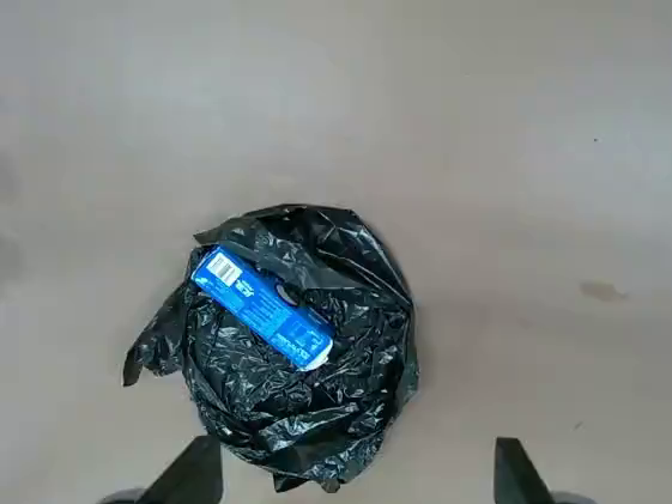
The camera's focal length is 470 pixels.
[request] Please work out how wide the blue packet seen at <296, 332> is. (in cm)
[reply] ~5.6 centimetres.
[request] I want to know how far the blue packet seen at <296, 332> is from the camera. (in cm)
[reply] ~56.4 centimetres.
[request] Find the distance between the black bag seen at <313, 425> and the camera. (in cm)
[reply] ~63.3 centimetres.
